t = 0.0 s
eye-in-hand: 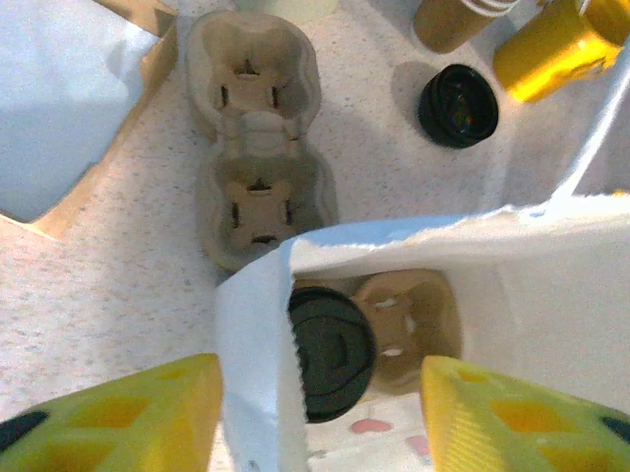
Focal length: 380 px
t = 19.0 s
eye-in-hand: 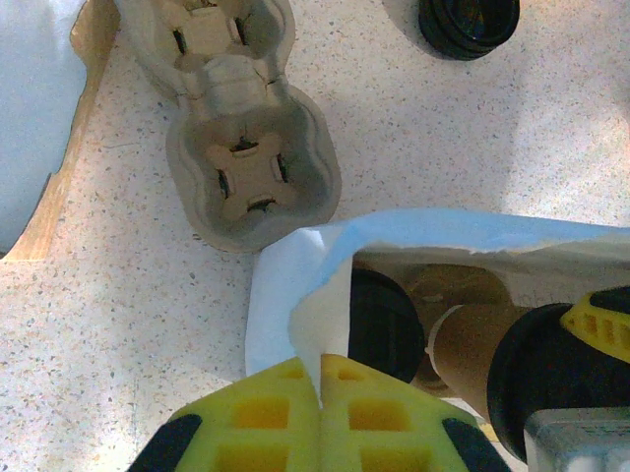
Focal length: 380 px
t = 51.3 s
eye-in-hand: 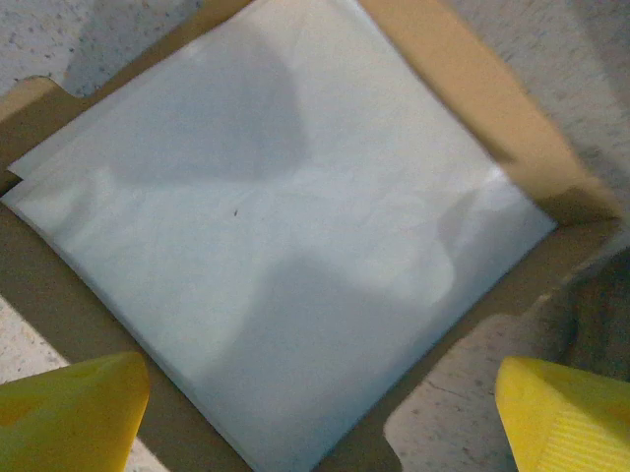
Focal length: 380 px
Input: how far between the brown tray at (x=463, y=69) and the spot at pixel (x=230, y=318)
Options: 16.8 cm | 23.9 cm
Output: 16.8 cm
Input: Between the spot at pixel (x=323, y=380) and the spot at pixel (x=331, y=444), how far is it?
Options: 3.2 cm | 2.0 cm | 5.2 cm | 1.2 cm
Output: 3.2 cm
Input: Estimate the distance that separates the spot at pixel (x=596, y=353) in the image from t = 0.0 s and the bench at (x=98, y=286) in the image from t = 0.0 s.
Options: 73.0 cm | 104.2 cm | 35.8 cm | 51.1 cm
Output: 35.8 cm
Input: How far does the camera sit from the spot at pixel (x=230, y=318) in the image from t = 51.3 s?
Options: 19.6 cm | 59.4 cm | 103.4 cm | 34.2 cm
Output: 19.6 cm
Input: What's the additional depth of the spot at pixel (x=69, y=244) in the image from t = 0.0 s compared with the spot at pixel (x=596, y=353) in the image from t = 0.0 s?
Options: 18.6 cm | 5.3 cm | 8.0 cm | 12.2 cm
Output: 8.0 cm
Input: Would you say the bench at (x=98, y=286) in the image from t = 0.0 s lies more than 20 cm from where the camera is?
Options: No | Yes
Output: Yes
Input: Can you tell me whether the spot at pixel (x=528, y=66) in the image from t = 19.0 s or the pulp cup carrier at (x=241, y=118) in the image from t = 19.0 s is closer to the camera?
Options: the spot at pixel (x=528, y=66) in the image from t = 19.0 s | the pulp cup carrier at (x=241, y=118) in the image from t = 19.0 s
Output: the pulp cup carrier at (x=241, y=118) in the image from t = 19.0 s
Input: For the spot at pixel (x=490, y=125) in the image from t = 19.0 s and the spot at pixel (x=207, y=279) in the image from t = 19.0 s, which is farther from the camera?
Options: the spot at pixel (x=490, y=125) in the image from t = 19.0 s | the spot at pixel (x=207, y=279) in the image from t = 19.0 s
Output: the spot at pixel (x=490, y=125) in the image from t = 19.0 s
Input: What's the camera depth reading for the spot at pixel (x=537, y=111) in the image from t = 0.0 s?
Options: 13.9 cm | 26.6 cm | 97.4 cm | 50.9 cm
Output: 50.9 cm
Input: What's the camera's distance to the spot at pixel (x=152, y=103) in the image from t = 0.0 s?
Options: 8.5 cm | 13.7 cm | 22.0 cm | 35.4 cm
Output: 35.4 cm
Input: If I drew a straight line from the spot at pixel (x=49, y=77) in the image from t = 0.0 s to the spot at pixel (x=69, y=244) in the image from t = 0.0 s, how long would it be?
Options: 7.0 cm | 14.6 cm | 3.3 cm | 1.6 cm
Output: 14.6 cm
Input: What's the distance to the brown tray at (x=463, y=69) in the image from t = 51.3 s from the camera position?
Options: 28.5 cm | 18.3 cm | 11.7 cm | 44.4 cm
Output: 18.3 cm
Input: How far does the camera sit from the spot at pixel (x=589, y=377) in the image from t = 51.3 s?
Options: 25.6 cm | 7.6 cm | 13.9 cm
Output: 7.6 cm
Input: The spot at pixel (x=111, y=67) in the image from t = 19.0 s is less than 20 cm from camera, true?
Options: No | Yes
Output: No
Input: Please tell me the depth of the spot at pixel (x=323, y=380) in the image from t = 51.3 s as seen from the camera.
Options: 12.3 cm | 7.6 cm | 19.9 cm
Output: 19.9 cm
